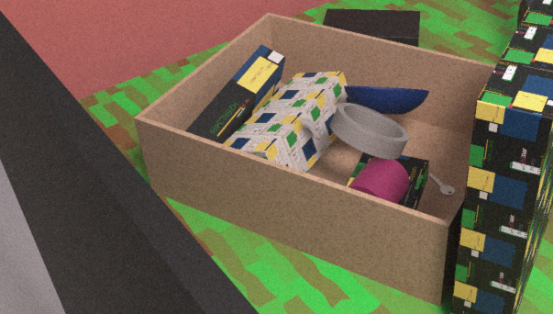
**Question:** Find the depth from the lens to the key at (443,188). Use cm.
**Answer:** ~85.0 centimeters

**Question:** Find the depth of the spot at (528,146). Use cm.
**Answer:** ~51.8 centimeters

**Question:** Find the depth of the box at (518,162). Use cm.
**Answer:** ~53.2 centimeters

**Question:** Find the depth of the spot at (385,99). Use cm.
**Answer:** ~80.7 centimeters

